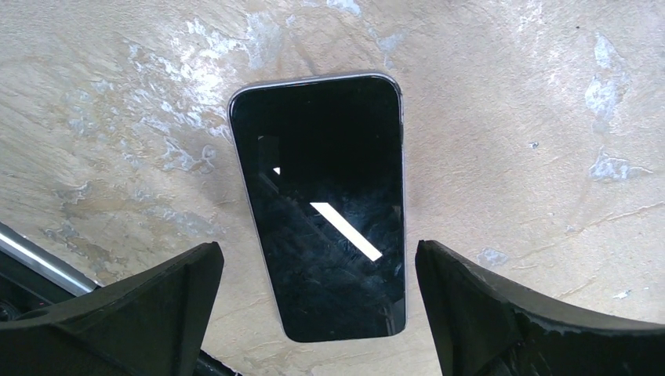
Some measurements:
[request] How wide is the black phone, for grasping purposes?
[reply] approximately 7.0 centimetres
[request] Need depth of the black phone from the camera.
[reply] approximately 15.4 centimetres
